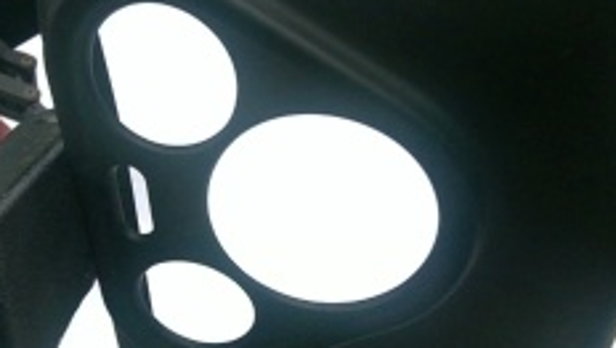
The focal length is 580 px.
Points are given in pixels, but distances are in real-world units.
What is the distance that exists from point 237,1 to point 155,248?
0.127 ft

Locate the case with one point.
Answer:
[399, 184]

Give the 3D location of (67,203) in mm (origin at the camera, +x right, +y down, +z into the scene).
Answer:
(-33, 4, 80)

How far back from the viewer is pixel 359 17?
0.07 m

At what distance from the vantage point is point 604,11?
0.206 feet

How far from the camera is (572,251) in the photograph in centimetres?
7.8

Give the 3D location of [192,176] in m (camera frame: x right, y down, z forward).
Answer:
(-0.016, 0.000, 0.079)

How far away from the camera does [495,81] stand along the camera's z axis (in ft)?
0.22

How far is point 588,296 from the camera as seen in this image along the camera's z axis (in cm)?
8.1

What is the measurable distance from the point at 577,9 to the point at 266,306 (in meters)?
0.06

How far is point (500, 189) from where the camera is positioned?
7.4cm

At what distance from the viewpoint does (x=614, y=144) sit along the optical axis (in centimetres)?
7.0

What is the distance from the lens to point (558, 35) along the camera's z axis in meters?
0.06
